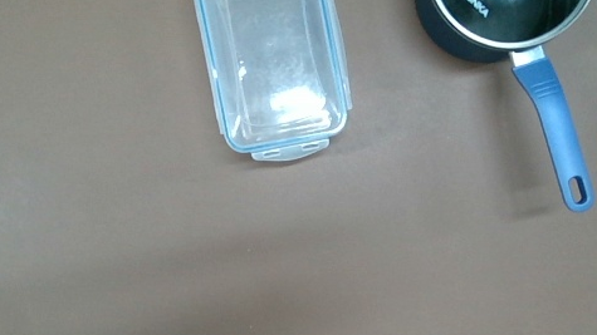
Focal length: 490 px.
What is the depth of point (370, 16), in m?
0.57
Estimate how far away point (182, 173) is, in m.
0.58
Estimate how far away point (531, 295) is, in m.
0.59
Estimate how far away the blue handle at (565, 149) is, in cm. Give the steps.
Actual size ≈ 15.8 cm
Endpoints: (531, 63), (588, 208)
Apparent size = √((588 − 531)² + (208 − 63)²) = 156 px
Distance from the camera = focal length × actual size ÷ apparent size = 490 × 15.8 ÷ 156 = 49.6 cm
